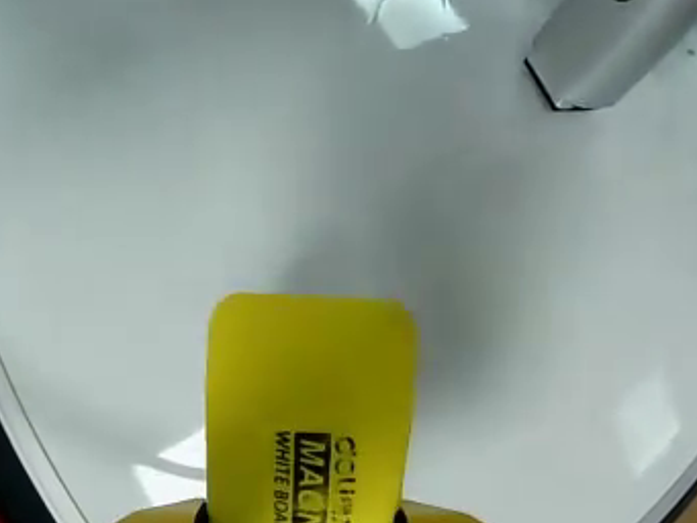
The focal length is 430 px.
In terms of distance to the camera, which is greater: the spot at (559, 78) or the spot at (274, 395)?
Answer:
the spot at (559, 78)
how far away is the spot at (178, 487) from the camera in this shot
Answer:
0.158 metres
From the camera's point of view, is the spot at (229, 52) more than 0.41 metres away?
Answer:
no
Let me know the depth of the spot at (240, 203).
Answer:
0.184 metres
depth from camera for the spot at (422, 421)
Answer:
0.177 metres
What is the depth value of the spot at (385, 178)?
Answer:
0.195 metres
